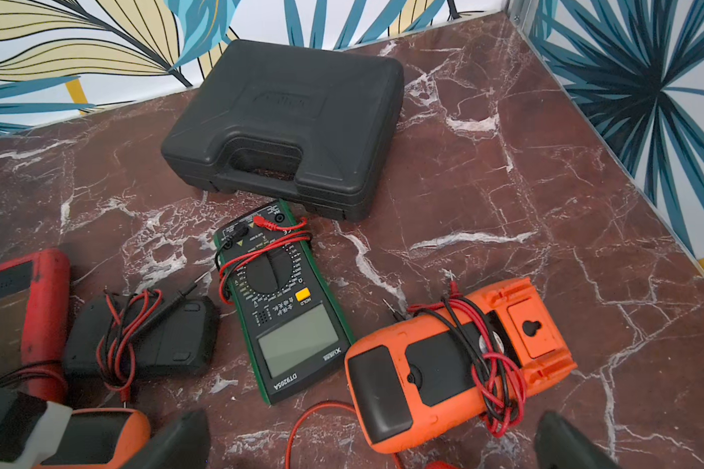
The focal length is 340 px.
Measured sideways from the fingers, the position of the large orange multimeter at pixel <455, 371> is six centimetres right.
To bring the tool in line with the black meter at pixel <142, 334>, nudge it left.
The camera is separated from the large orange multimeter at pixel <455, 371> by twenty-five centimetres.
